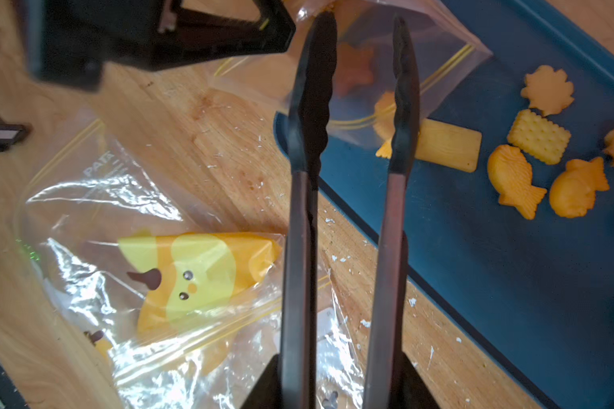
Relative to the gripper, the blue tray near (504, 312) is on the right.
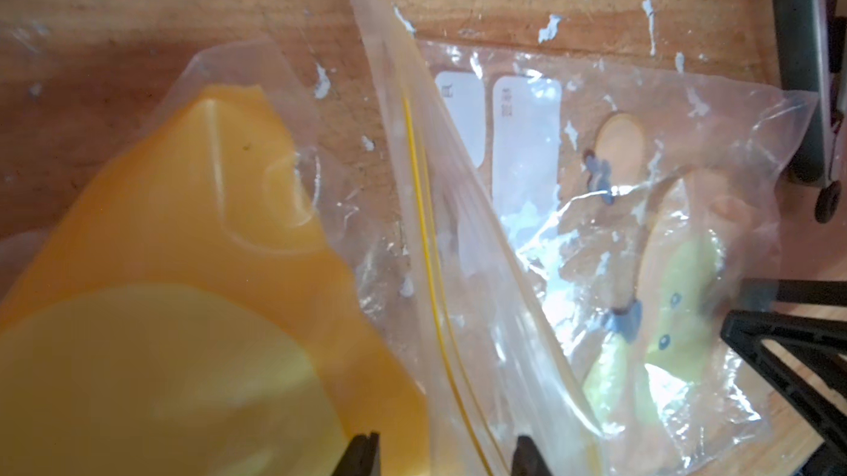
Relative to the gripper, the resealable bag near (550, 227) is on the right.
